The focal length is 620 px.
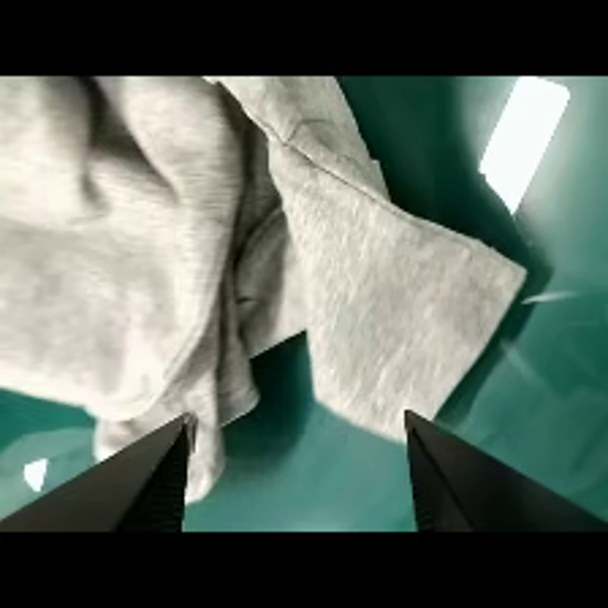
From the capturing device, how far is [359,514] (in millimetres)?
287

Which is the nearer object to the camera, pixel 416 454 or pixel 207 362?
pixel 416 454

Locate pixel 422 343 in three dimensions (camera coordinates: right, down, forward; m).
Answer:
(0.058, 0.002, 0.230)

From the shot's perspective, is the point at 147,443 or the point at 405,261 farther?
the point at 405,261

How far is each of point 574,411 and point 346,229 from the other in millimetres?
106

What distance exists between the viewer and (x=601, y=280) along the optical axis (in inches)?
8.35

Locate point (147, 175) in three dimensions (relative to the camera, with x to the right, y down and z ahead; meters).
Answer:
(-0.045, -0.064, 0.243)

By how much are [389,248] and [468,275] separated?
0.096 ft

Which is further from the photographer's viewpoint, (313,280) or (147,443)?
(313,280)

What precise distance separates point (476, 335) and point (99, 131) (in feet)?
0.542

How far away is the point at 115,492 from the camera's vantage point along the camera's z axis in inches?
4.67

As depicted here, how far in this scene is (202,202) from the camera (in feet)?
0.763

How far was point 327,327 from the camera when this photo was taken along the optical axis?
0.766 ft

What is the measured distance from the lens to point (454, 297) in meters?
0.222

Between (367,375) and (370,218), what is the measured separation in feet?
0.200

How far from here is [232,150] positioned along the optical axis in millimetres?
227

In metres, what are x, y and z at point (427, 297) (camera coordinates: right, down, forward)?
(0.059, -0.015, 0.223)

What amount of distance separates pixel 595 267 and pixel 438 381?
0.215 feet

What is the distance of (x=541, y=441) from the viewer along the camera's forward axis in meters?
0.234

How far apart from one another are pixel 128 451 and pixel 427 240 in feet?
0.423

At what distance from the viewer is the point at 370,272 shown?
0.729ft
